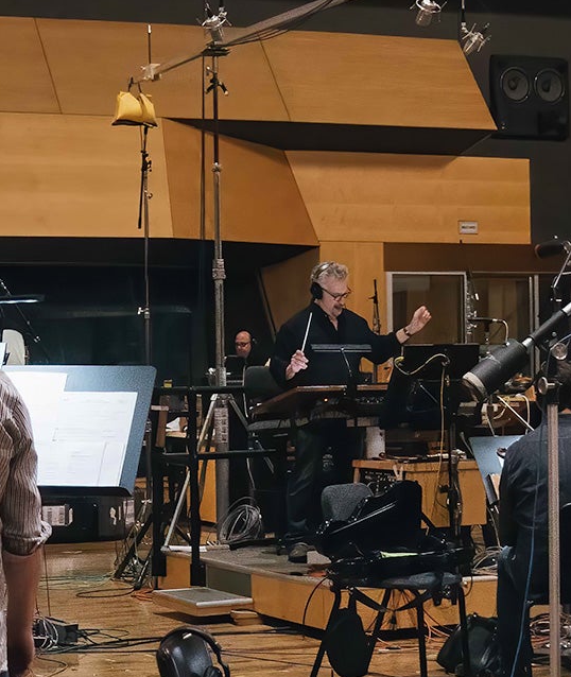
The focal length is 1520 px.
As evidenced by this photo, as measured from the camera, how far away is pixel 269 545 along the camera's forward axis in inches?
362

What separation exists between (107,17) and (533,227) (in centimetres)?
413

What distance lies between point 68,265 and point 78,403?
23.1 ft

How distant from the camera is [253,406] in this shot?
9.01 metres

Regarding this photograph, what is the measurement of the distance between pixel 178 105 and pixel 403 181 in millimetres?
2078

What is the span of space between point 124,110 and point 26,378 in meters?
4.74

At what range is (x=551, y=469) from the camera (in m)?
5.14

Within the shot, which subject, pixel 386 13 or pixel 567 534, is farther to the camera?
pixel 386 13

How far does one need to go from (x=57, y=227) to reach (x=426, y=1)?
365 centimetres

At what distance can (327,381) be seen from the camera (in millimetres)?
8459

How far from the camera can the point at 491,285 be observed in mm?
13481

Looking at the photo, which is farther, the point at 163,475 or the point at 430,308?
the point at 430,308

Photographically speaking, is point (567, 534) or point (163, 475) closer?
point (567, 534)

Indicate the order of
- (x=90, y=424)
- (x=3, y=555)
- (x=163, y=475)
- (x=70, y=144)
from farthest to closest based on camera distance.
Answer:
1. (x=70, y=144)
2. (x=163, y=475)
3. (x=90, y=424)
4. (x=3, y=555)

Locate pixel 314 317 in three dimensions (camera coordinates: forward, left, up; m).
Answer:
(8.63, -0.17, 0.12)

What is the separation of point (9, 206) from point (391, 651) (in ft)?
17.9

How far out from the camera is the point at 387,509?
6.21 metres

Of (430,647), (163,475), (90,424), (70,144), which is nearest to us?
(90,424)

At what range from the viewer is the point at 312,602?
24.6ft

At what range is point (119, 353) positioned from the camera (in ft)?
40.8

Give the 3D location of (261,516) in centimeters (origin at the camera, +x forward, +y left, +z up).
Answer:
(985, 15, -115)

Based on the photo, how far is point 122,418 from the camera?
532cm

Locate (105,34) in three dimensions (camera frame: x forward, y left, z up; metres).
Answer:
(12.01, 1.42, 2.39)
